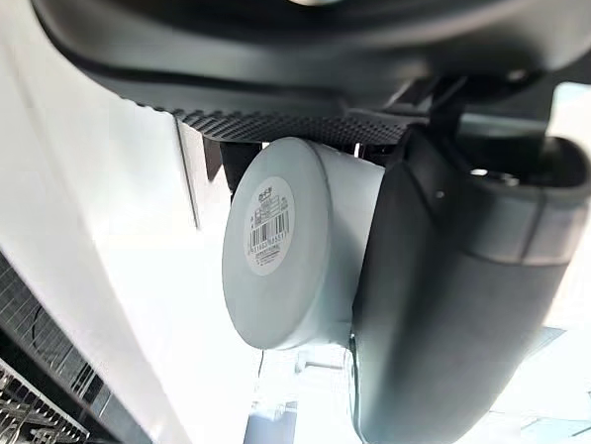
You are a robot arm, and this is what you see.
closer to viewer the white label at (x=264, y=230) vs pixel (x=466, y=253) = pixel (x=466, y=253)
